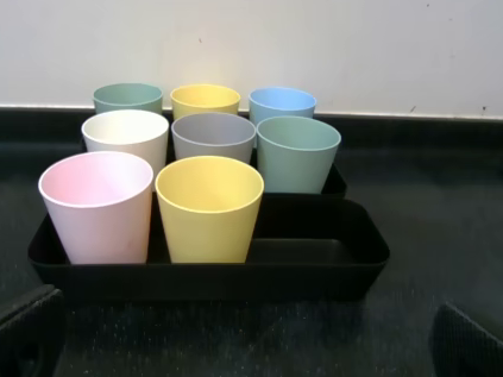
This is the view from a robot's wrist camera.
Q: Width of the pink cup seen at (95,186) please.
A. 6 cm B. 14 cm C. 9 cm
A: A
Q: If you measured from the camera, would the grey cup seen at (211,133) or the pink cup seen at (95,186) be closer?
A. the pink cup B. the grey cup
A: A
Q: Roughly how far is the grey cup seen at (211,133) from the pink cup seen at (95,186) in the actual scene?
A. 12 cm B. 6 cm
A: A
